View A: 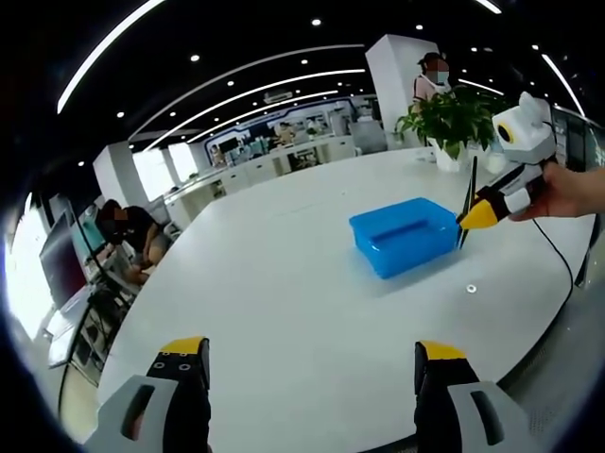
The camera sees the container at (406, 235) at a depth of 34.8 cm.
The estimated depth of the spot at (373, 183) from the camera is 62.4 cm.
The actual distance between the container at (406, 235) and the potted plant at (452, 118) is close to 47.3 cm.
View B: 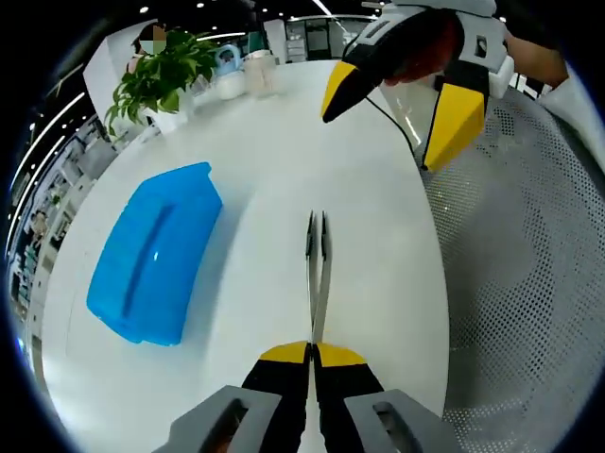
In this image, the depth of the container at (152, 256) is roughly 17.6 cm.
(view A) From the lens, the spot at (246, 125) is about 451.7 cm away.
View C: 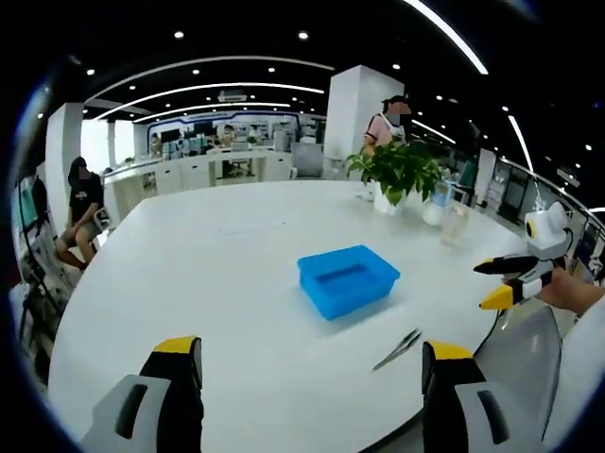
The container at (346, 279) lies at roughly 41.4 cm from the camera.
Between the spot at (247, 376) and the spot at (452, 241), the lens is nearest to the spot at (247, 376).
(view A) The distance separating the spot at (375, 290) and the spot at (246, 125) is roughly 573.4 cm.
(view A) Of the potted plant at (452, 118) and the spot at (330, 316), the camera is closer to the spot at (330, 316).
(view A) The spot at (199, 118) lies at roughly 389.6 cm from the camera.
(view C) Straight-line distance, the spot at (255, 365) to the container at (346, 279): 25.3 cm.
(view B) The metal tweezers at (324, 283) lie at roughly 14.7 cm from the camera.
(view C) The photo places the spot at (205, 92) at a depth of 335.9 cm.
